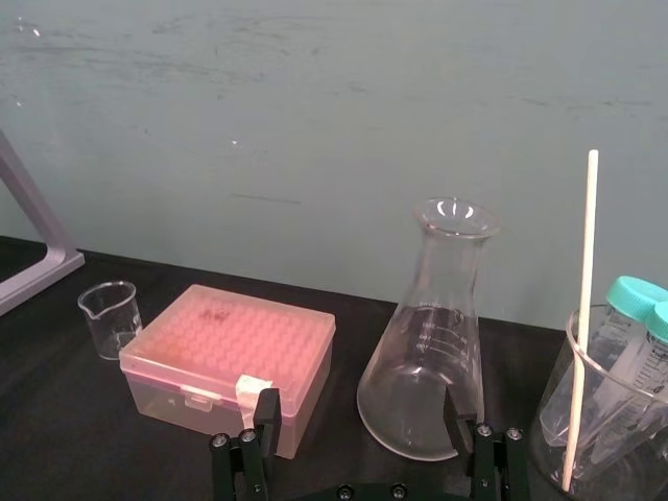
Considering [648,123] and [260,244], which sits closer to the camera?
[648,123]

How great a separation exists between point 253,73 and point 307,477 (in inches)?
20.70

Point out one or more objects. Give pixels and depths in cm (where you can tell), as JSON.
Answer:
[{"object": "beaker", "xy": [598, 429]}, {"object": "pale stick", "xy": [582, 313], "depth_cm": 23.1}]

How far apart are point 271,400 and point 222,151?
1.833ft

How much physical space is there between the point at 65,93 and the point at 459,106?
623 mm

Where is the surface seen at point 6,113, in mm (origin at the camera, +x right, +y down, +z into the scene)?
(-578, -251, 710)

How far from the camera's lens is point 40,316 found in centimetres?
35.5

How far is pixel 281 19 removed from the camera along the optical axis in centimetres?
53.6

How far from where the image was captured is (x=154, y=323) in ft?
0.895

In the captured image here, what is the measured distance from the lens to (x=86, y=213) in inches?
30.75

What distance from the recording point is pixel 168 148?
0.671m

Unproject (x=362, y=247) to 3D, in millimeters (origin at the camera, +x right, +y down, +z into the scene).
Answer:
(40, -15, 674)

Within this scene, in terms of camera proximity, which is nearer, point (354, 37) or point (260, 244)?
point (354, 37)

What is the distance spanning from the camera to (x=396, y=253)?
664 mm

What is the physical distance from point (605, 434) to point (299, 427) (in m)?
0.165

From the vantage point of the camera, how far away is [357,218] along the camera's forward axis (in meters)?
0.650

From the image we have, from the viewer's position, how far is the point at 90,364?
0.311 metres
